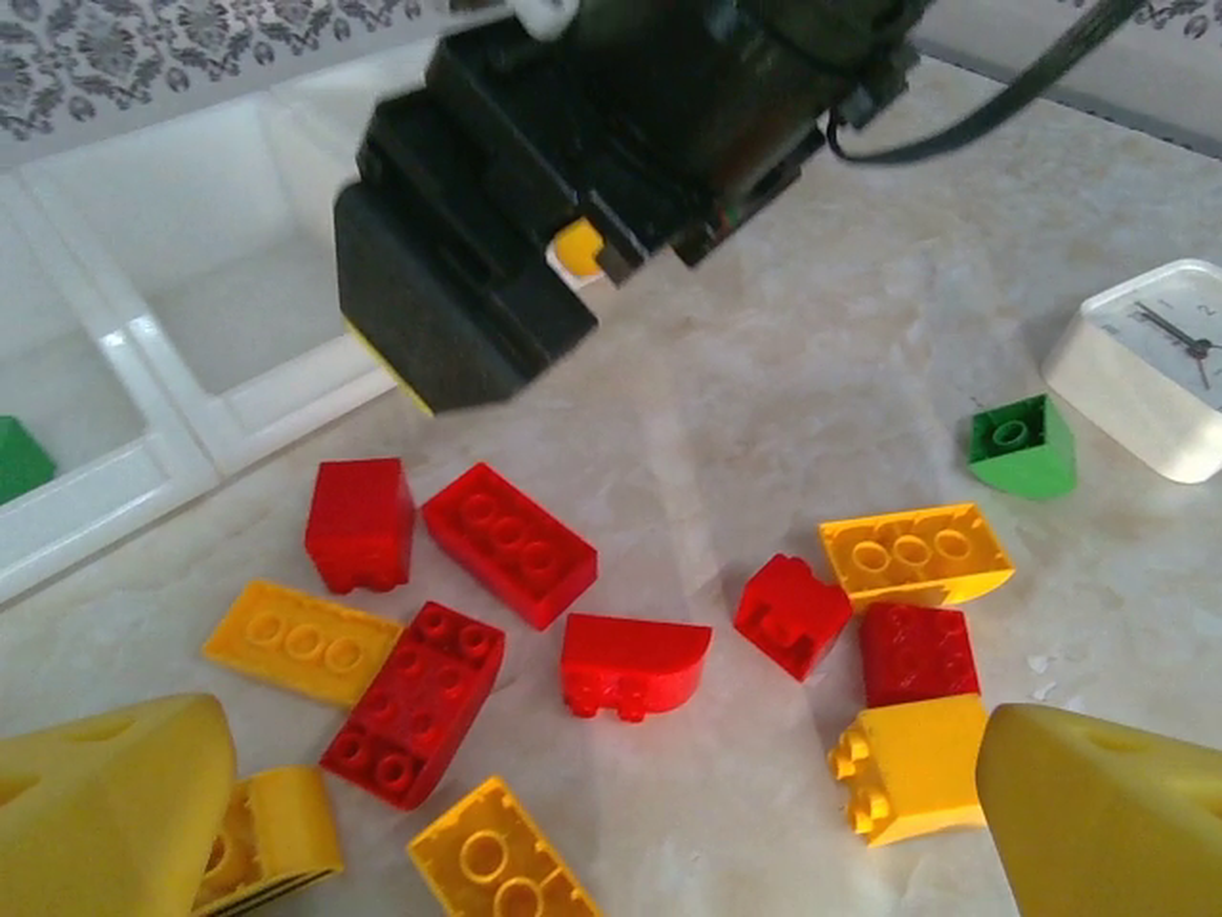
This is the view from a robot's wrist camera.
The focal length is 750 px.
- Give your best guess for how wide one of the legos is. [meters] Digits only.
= 0.035
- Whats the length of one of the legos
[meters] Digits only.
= 0.067
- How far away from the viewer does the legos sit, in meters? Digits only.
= 0.285
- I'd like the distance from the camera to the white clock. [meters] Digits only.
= 0.306
